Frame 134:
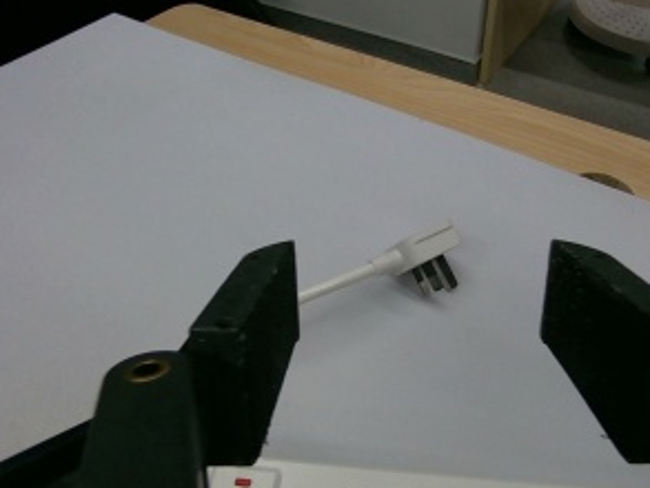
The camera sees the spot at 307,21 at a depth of 62.2 inches.
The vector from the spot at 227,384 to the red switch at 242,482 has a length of 5.9 inches.
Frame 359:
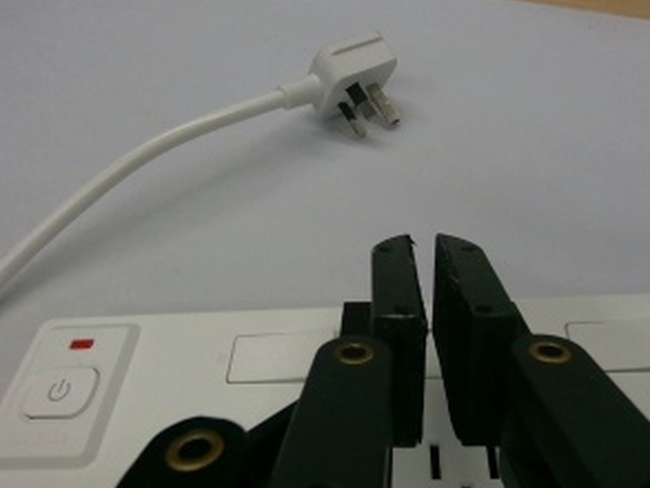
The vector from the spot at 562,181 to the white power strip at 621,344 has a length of 3.5 inches.
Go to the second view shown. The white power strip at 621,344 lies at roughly 4.4 inches from the camera.
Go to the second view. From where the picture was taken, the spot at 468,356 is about 2.9 inches away.
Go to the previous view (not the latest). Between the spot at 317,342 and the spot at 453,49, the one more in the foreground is the spot at 317,342.
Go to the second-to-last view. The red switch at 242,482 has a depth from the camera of 7.8 inches.
